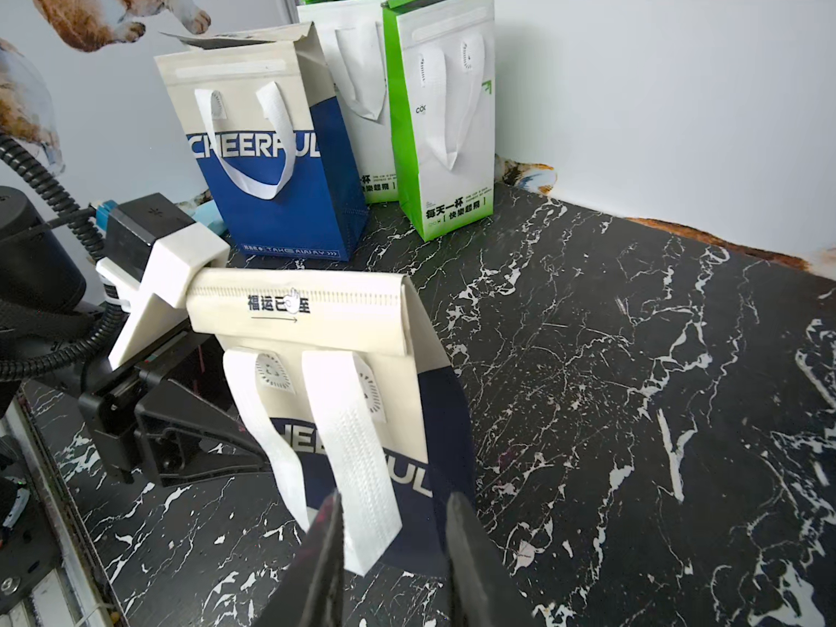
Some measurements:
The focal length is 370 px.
In the left-right direction, the takeout bag at column 340, row 375 is displaced from the claw by one inch to the left.
In this image, the depth of the takeout bag at column 340, row 375 is roughly six inches.
